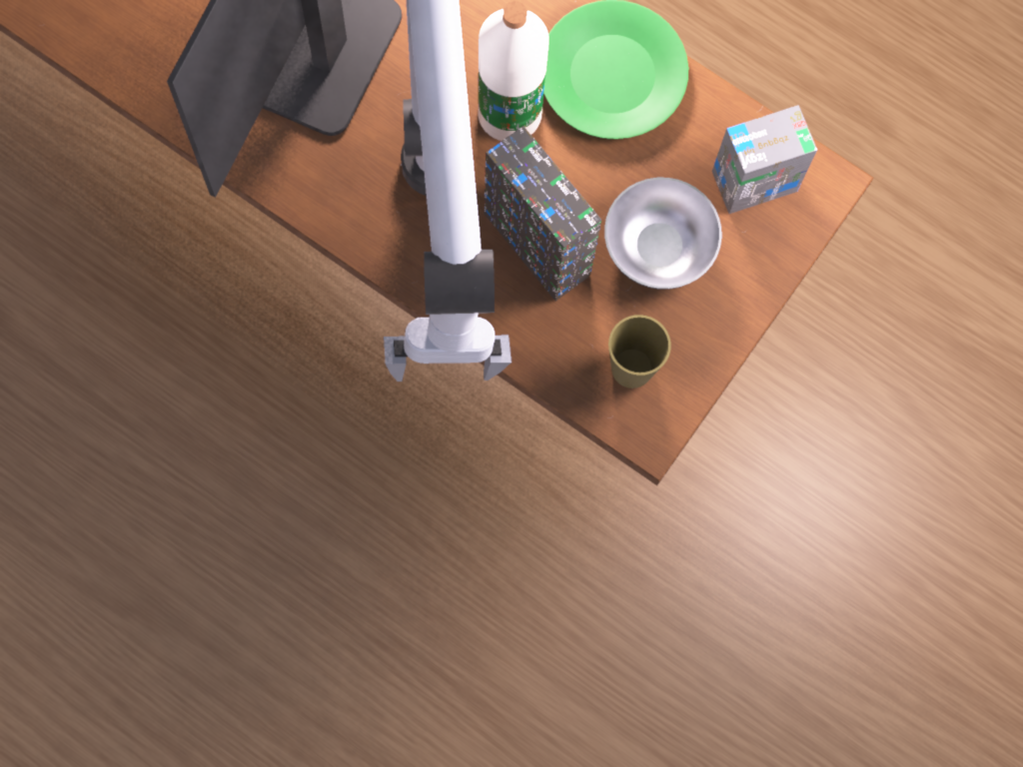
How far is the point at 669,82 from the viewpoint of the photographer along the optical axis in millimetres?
2608

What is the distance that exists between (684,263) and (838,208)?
0.749 feet

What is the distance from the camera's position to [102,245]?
334.5cm

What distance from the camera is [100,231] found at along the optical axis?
10.994ft

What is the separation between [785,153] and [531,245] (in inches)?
13.66

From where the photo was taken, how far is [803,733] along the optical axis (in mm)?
3155

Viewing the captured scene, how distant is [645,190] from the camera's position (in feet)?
8.343

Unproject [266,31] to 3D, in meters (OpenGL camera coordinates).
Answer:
(-0.302, 0.433, -2.328)

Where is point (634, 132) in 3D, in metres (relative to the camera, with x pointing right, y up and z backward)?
(0.168, 0.343, -2.580)

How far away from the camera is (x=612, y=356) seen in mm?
2403

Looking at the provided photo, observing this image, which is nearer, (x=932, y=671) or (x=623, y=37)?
(x=623, y=37)

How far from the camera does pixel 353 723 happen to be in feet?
10.312

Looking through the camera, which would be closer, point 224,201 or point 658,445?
point 658,445

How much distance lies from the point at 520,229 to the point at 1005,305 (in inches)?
49.36

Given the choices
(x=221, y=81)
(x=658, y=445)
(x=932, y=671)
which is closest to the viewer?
(x=221, y=81)

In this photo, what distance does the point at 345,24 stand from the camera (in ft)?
8.604

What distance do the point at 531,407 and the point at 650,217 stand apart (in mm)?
784

